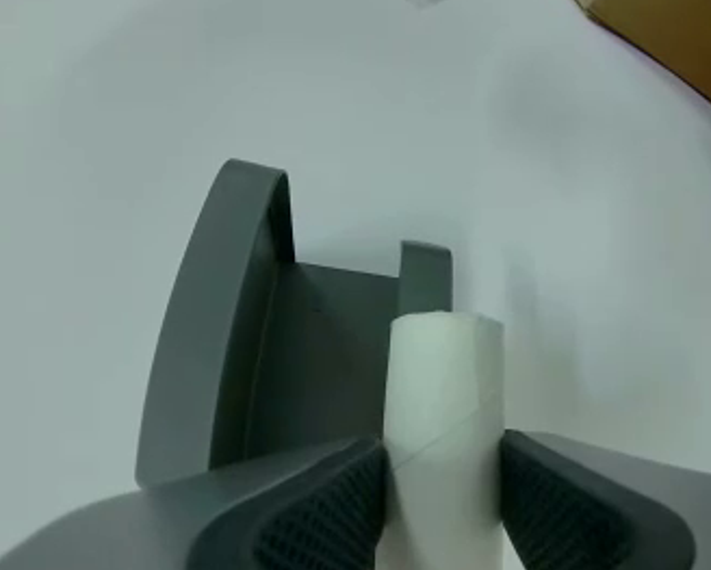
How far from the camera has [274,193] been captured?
5.01 inches

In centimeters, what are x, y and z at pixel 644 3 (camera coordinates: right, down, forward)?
(47.1, -51.5, 31.1)

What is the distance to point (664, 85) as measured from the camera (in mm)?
342

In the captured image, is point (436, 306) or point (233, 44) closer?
point (436, 306)

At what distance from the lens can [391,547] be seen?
8.5cm

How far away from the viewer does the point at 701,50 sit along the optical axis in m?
0.31

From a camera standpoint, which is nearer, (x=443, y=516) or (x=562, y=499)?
(x=562, y=499)

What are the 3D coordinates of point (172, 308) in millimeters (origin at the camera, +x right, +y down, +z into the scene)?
(-58, 8, 103)

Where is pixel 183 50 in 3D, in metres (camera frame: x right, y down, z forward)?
(-0.170, -0.208, 0.260)

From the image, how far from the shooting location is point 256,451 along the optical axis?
0.17m

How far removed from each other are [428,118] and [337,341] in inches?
7.61

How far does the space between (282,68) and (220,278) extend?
0.774ft

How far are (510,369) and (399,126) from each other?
0.658 ft

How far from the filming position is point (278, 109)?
0.24 meters

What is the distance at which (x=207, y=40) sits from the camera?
266 millimetres

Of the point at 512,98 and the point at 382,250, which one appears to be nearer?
the point at 382,250

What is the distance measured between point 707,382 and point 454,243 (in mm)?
290

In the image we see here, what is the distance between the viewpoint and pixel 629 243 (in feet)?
0.74

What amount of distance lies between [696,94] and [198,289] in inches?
33.76

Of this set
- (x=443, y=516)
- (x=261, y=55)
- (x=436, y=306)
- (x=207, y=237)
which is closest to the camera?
(x=443, y=516)

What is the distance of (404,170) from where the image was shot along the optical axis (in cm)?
22.9

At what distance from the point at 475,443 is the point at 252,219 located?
10.4cm

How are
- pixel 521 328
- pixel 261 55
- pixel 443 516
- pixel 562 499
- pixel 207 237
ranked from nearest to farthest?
1. pixel 562 499
2. pixel 443 516
3. pixel 207 237
4. pixel 521 328
5. pixel 261 55
